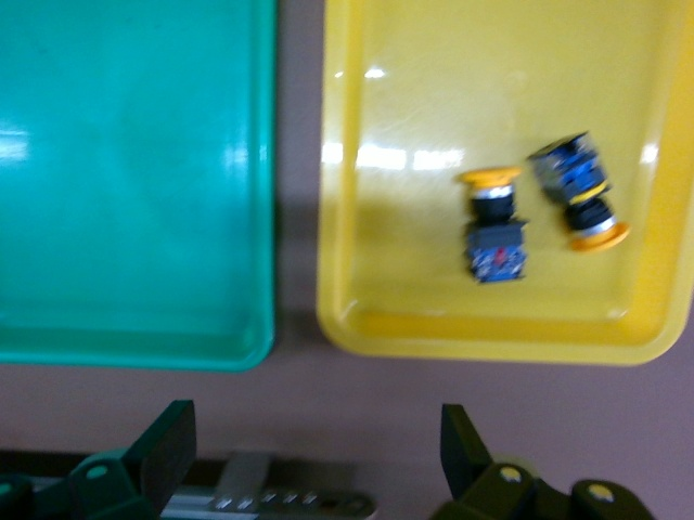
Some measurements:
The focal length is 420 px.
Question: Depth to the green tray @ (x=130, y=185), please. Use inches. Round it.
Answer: The green tray @ (x=130, y=185) sits about 12 inches away.

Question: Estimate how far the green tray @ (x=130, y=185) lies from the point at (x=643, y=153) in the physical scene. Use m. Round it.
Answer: Estimated: 0.38 meters.

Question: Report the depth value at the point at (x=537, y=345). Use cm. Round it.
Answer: Somewhere near 31 centimeters.

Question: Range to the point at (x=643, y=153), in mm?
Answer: Looks like 302 millimeters.

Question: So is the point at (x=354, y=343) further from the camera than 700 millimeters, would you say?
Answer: no

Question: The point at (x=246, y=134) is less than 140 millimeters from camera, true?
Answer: no

